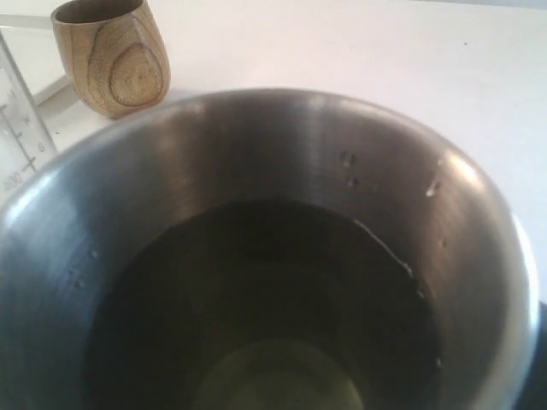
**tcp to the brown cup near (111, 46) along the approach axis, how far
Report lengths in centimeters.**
20.6 centimeters

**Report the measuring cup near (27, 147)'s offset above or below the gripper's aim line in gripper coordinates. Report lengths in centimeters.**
3.6 centimeters up

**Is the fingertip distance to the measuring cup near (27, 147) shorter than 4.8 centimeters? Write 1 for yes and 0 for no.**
0

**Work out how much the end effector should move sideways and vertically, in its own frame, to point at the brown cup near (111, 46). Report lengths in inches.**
4.3 inches left, 2.4 inches up

